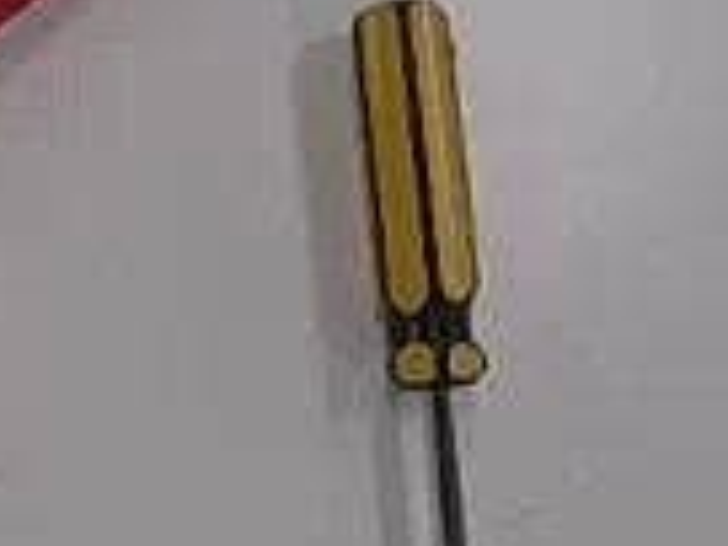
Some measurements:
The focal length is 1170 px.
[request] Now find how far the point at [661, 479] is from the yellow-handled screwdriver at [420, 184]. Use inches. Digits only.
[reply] 3.6
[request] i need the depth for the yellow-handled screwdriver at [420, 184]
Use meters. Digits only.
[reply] 0.236
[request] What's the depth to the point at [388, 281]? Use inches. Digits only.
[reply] 9.4
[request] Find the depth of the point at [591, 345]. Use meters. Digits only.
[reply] 0.273
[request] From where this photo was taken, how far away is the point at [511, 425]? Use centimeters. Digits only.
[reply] 26.0
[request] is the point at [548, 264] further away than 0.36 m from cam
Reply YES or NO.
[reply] NO
